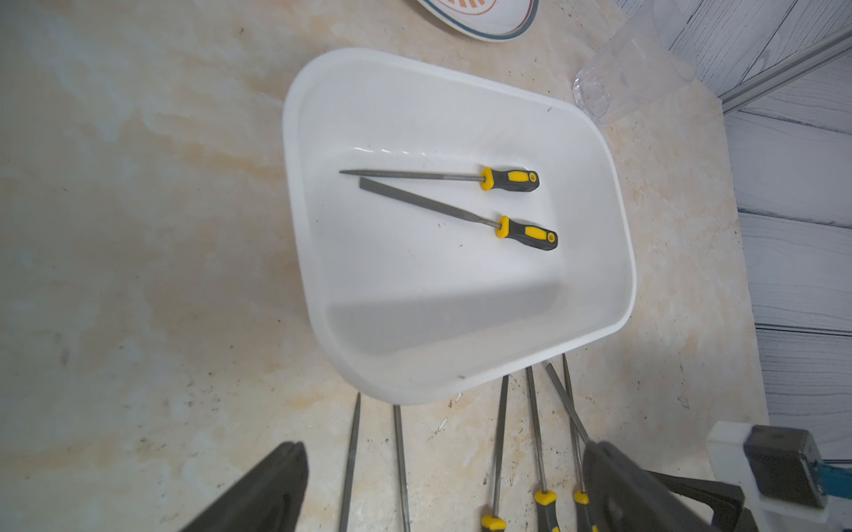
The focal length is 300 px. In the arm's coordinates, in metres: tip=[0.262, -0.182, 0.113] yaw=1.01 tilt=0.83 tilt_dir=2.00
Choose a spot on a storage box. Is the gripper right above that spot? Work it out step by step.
Storage box: pixel (294, 184)
Where the gripper would land: (345, 393)
Offset right in the image ≈ -0.043 m
Offset up in the image ≈ 0.087 m
Image right, in the arm's axes = (cos(yaw), sin(yaw)) = (cos(1.01), sin(1.01)) = (0.532, 0.847)
Image up, in the arm's axes = (-sin(yaw), cos(yaw)) = (-0.847, 0.532)
Move = offset right * image right + offset up * image up = -0.043 * (0.532, 0.847) + 0.087 * (-0.847, 0.532) = (-0.097, 0.010) m
Target = tip + move = (0.262, -0.182) + (-0.097, 0.010) = (0.165, -0.172) m
Length of the move = sqrt((-0.097)^2 + 0.010^2) = 0.098 m
Lined up (within 0.02 m)? 0.098 >= 0.02, so no
